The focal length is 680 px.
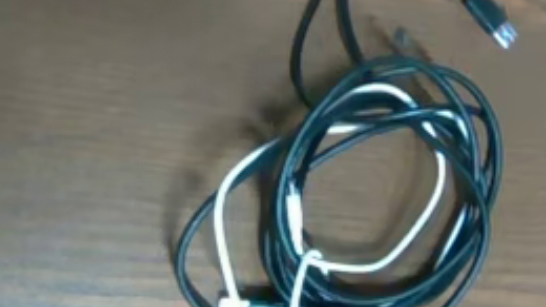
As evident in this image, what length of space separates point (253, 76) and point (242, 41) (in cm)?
1.9

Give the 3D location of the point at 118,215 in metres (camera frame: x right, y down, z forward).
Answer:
(-0.070, 0.028, 0.314)

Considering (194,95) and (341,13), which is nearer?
(194,95)

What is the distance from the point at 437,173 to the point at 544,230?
0.085 m

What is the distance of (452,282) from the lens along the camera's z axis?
0.383 metres

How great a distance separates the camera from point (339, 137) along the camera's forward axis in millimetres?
352

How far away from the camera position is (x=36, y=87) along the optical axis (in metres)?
0.304

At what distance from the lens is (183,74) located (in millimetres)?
333

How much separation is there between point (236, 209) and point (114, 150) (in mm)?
66

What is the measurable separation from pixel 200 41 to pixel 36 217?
114 mm

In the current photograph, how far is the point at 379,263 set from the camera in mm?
352

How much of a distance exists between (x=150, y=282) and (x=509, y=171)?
224 millimetres

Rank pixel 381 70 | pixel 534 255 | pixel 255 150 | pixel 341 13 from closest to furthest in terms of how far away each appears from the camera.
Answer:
pixel 255 150 < pixel 381 70 < pixel 341 13 < pixel 534 255

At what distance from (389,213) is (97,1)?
0.616ft

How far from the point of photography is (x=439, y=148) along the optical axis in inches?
13.63

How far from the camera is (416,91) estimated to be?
38.8 centimetres

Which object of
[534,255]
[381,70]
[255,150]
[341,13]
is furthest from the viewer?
[534,255]

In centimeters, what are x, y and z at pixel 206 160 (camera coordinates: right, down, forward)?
(-3.2, 0.3, 33.4)

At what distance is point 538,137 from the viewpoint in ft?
1.391

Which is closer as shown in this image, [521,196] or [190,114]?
[190,114]

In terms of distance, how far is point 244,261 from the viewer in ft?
1.107

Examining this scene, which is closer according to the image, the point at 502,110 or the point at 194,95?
the point at 194,95

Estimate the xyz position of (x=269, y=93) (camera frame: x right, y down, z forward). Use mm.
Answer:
(-2, -31, 351)
